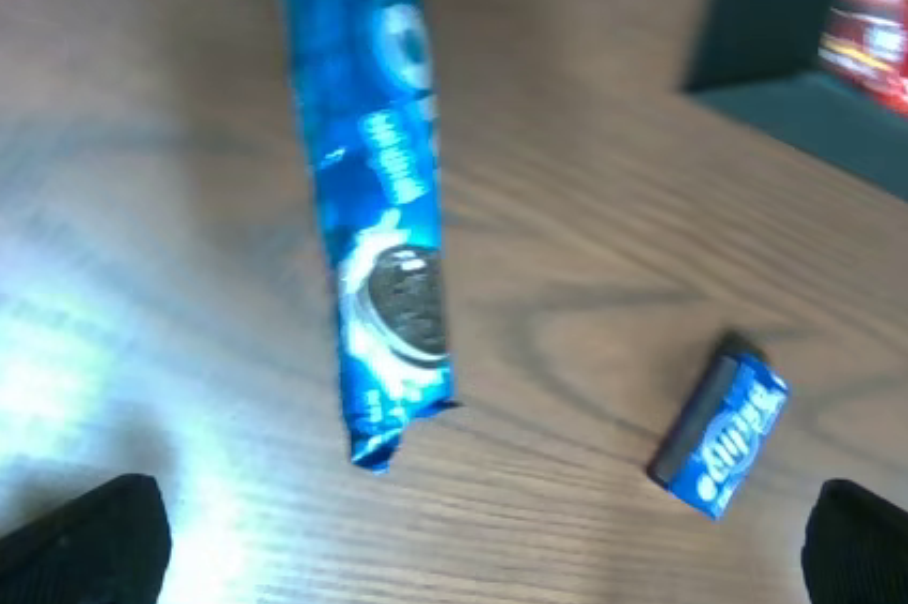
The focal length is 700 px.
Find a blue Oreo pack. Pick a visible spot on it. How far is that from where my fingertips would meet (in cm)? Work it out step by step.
Where the fingertips would meet: at (473, 515), depth ≈ 9.5 cm
Blue Oreo pack: at (358, 39), depth ≈ 22.6 cm
Forward = object depth − fingertip depth = 22.6 − 9.5 = 13.1 cm
Right of the fingertips ≈ -3.9 cm
Down from the fingertips ≈ -10.8 cm
Total distance = √(forward² + right² + down²) = √(13.1² + (-3.9)² + (-10.8)²) = 17.4 cm
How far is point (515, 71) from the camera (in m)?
0.290
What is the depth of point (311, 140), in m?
0.241
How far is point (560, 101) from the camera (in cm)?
29.9
